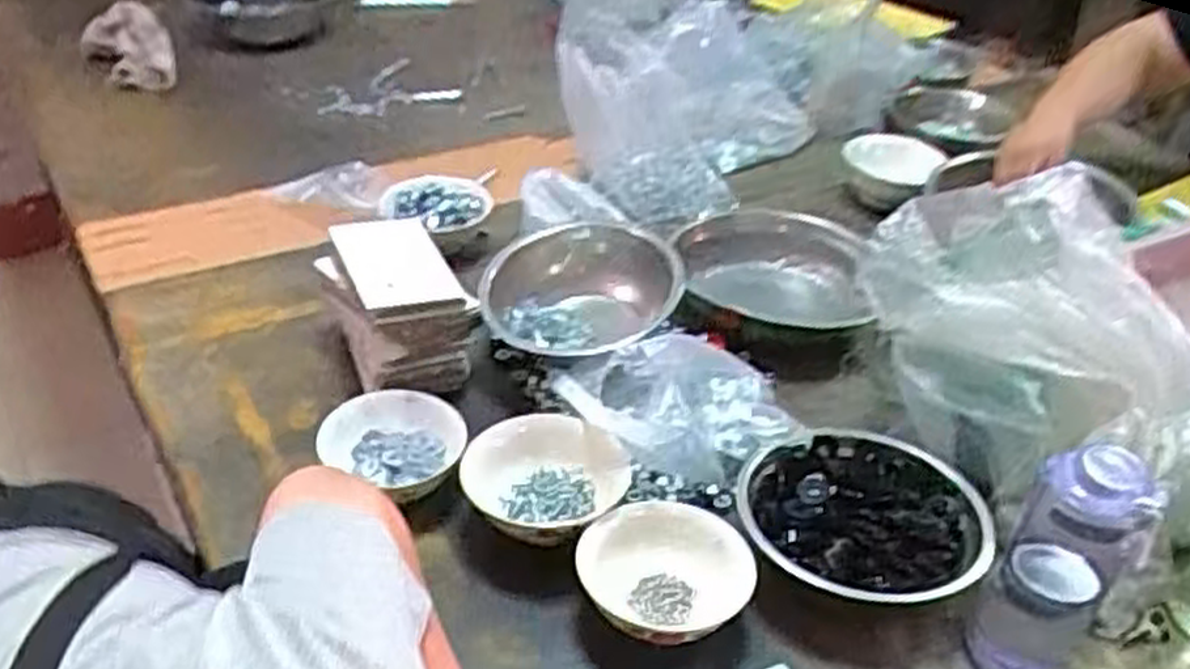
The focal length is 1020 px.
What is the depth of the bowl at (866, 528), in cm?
90.3
